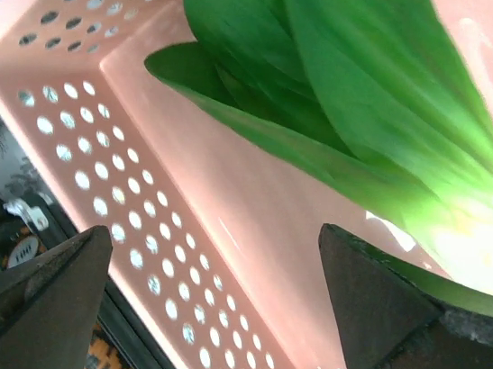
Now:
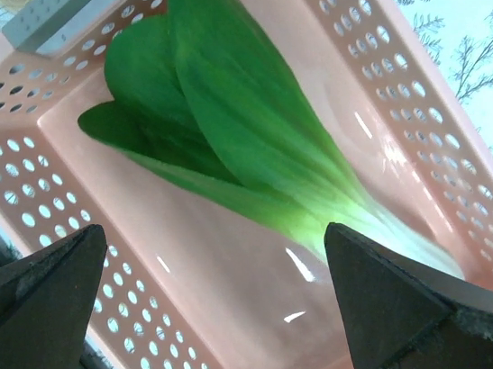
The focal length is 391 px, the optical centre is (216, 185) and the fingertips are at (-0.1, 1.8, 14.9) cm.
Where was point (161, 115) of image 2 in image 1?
[252, 55]
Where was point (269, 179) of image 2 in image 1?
[389, 149]
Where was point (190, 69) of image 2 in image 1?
out of view
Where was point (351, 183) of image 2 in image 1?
out of view
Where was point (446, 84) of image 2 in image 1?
out of view
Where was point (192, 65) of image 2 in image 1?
out of view
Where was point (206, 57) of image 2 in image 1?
out of view
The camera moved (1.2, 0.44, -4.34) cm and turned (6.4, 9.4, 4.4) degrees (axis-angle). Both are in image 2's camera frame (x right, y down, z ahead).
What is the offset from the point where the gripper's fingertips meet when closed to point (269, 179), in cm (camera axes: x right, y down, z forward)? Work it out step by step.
In image 1: (389, 149)
Lens distortion: small
Without the rotation = (389, 149) rotated by (-6.4, -9.4, -4.4) degrees = (315, 184)
Parallax in x = 315 − 269 = 46 px
Pixels from centre = 315 − 216 = 99 px
Depth = (focal length × move right − pixels from centre × move ahead) ÷ parallax = (391 × 1.2 − 99 × (-4.34)) ÷ 46 = (469.2 − (-429.66)) ÷ 46 = 898.86 ÷ 46 = 19.5 cm
Right of the camera = (x − centre x) × depth ÷ focal length = (269 − 216) × 19.5 ÷ 391 = 2.6 cm
Down from the camera = (y − centre y) × depth ÷ focal length = (179 − 185) × 19.5 ÷ 391 = -0.3 cm
Offset = (right, down, depth) − fingertips = (2.6, -0.3, 19.5) − (-0.1, 1.8, 14.9) = (2.7, -2.1, 4.6) cm
Between the fingers? no
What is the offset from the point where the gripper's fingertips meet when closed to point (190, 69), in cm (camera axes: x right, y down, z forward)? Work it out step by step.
In image 1: out of view, so can't triangulate
Depth by eye ≈ 17.9 cm
Right of the camera = (x − centre x) × depth ÷ focal length = (190 − 216) × 17.9 ÷ 391 = -1.2 cm
Down from the camera = (y − centre y) × depth ÷ focal length = (69 − 185) × 17.9 ÷ 391 = -5.3 cm
Offset = (right, down, depth) − fingertips = (-1.2, -5.3, 17.9) − (-0.1, 1.8, 14.9) = (-1.1, -7.1, 3.0) cm
Between the fingers? no
